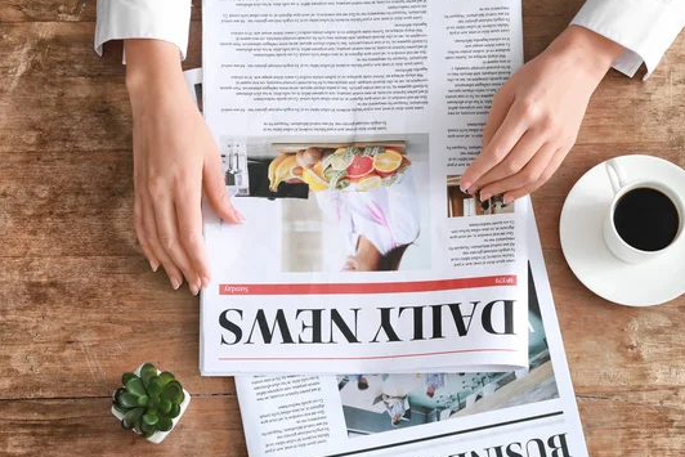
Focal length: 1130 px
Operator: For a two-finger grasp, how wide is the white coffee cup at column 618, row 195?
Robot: 7.4 cm
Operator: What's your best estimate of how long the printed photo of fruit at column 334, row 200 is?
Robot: 20.0 cm
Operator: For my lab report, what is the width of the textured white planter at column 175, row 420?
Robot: 6.6 cm
